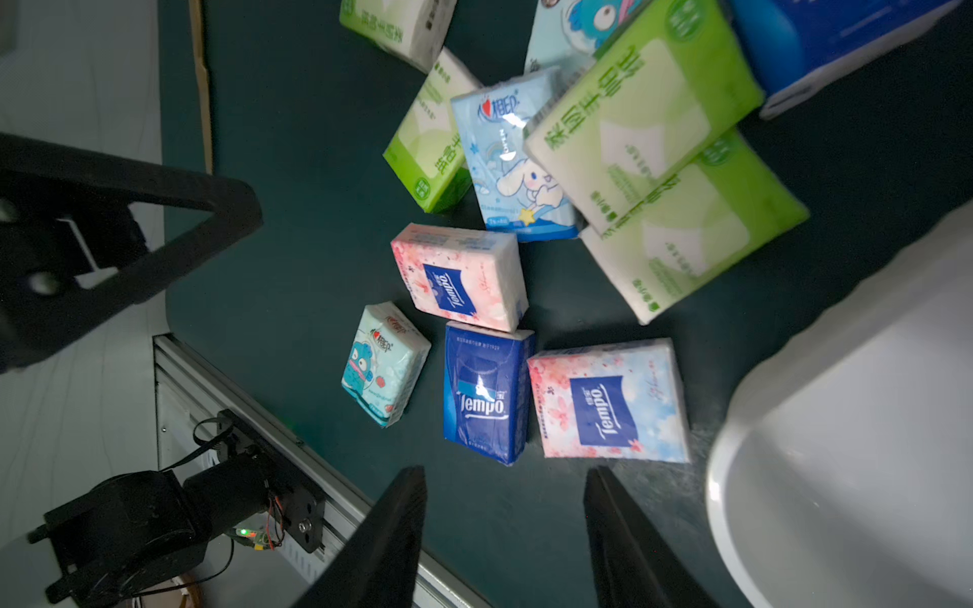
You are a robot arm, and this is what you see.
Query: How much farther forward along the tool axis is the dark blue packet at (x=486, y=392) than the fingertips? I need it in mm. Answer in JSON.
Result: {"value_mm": 97}
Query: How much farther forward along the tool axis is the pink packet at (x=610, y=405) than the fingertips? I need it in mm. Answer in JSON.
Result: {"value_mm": 69}
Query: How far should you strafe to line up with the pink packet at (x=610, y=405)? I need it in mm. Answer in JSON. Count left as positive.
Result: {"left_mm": -54}
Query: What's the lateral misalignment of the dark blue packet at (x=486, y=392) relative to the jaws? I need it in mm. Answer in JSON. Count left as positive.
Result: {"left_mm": 8}
